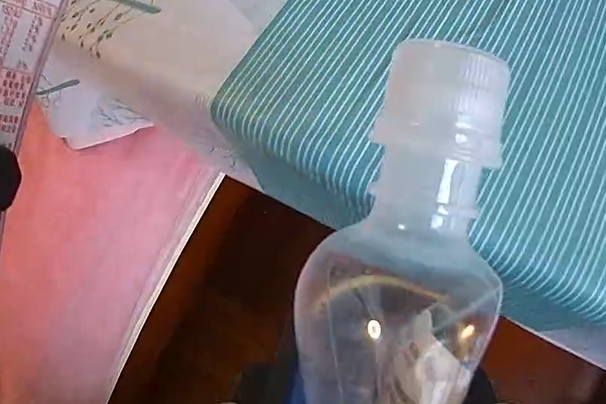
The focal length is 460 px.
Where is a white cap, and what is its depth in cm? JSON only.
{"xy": [446, 93], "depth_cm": 9.9}
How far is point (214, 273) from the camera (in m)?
0.874
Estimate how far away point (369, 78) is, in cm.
22.3
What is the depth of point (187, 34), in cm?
24.2
